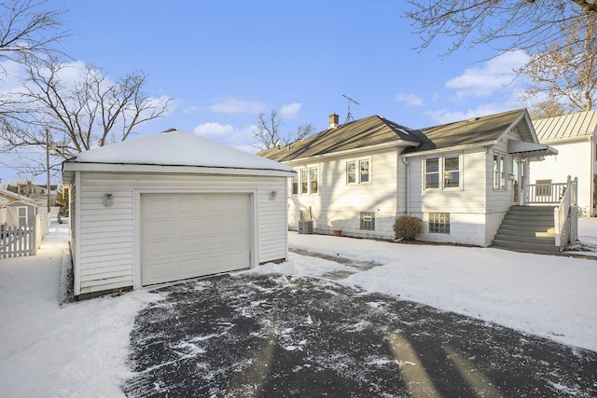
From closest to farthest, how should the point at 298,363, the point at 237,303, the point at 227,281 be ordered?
the point at 298,363
the point at 237,303
the point at 227,281

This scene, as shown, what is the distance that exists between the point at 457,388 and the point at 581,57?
309 inches

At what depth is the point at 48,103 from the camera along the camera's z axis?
25.4 meters

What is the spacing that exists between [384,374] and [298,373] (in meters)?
0.92

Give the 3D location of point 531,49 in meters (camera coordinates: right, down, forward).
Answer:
(4.69, -3.01, 6.03)

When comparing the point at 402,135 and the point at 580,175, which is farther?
the point at 580,175

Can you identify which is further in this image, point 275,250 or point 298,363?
point 275,250

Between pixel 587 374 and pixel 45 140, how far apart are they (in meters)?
34.6

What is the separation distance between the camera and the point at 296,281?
22.7ft

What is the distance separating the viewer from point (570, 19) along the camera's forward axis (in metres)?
5.54

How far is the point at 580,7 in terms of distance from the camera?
5.97m

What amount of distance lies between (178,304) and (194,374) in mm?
2479

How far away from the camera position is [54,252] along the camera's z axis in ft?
36.1

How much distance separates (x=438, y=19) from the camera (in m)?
6.02

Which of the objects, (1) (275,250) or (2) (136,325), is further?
(1) (275,250)

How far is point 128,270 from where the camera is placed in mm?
6191

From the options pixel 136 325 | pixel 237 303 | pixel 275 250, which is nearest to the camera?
pixel 136 325

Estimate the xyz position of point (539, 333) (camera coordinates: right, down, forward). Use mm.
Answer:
(3356, 1870, 4160)

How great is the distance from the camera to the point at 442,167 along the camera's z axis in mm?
12023

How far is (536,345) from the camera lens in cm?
381

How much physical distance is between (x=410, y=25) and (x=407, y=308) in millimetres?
5584

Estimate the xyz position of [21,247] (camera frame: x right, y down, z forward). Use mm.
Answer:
(-9615, 1686, 10391)

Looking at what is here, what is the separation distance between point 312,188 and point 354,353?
1334 cm
